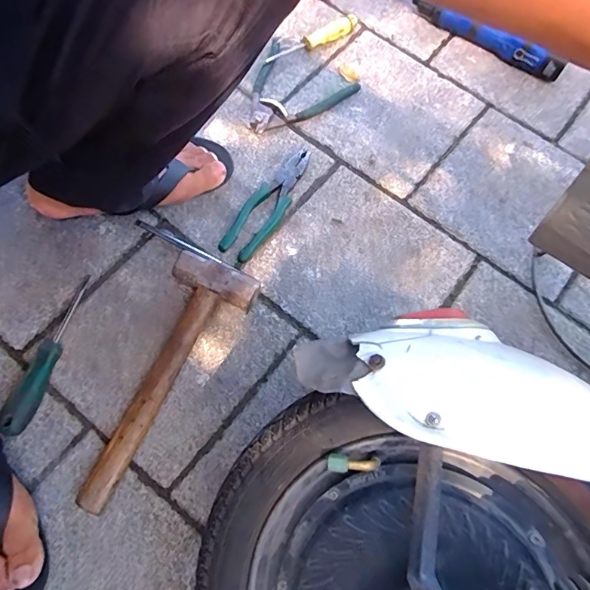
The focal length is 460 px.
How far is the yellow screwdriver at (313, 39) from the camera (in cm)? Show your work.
Edges: (266, 63), (357, 18)
True size across the line of sight ≈ 16.7 cm
Apparent size = √((357 − 266)² + (63 − 18)²) = 102 px
Depth = focal length × true size / apparent size = 460 × 16.7 / 102 = 75.3 cm
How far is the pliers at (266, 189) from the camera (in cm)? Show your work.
Edges: (302, 150), (227, 250)
True size across the line of sight ≈ 17.8 cm
Apparent size = √((302 − 227)² + (250 − 150)²) = 125 px
Depth = focal length × true size / apparent size = 460 × 17.8 / 125 = 65.5 cm
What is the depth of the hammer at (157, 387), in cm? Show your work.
Edges: (205, 259), (97, 514)
True size across the line of sight ≈ 33.3 cm
Apparent size = √((205 − 97)² + (514 − 259)²) = 277 px
Depth = focal length × true size / apparent size = 460 × 33.3 / 277 = 55.3 cm
